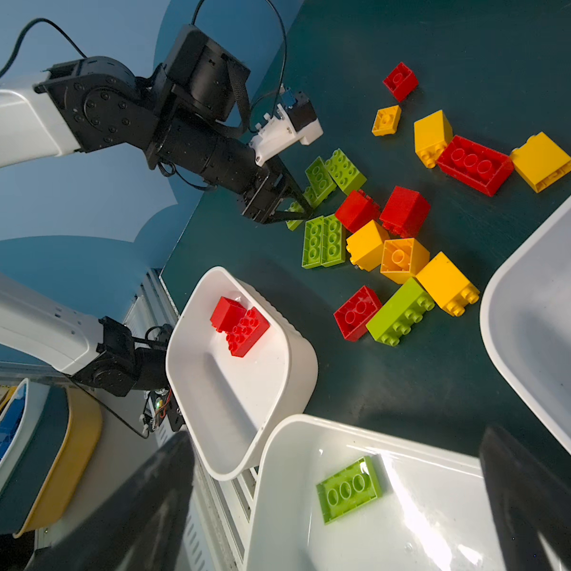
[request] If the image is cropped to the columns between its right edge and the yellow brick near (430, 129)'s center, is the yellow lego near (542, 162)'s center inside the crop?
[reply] yes
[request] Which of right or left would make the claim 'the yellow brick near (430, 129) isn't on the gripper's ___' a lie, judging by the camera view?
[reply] right
